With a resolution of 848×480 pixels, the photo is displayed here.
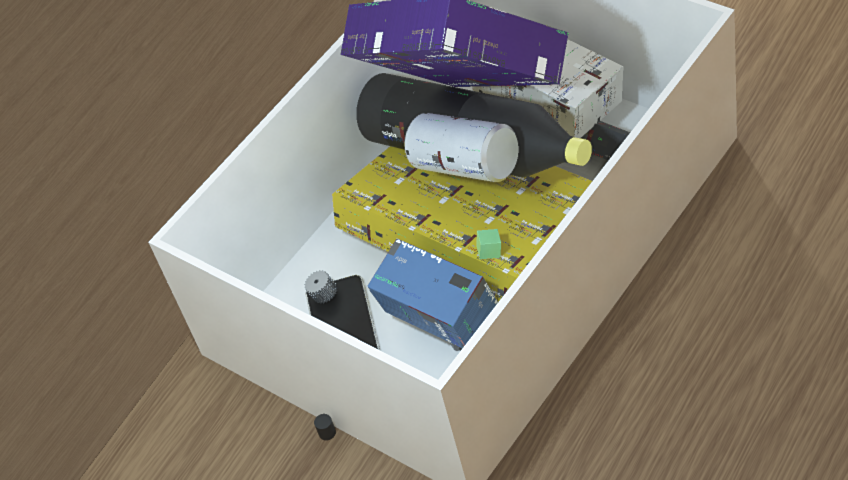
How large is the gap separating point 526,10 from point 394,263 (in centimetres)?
43.7

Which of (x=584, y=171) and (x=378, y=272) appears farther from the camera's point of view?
(x=584, y=171)

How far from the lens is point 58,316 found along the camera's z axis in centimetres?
316.1

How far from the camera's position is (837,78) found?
205.6 cm

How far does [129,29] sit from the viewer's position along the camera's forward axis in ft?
12.02

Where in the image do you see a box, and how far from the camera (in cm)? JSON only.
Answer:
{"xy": [432, 293], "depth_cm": 180.6}

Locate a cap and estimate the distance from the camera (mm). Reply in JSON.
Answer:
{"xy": [325, 427], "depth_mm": 1818}

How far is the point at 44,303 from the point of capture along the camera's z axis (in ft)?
10.46

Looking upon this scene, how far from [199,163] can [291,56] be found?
341 mm

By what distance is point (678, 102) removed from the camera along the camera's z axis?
1.82 meters

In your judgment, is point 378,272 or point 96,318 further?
point 96,318

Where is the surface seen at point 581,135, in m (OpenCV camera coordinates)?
(0.195, -0.129, 1.981)

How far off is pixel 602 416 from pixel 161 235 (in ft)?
1.75

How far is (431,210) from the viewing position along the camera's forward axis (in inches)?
75.26

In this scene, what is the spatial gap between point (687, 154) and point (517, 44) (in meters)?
0.28

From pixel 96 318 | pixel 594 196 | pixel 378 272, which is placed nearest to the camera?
pixel 594 196

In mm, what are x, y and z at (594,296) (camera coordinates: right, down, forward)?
(195, 65, 1829)

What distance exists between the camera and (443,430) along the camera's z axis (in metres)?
1.66

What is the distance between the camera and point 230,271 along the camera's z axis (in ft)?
6.28
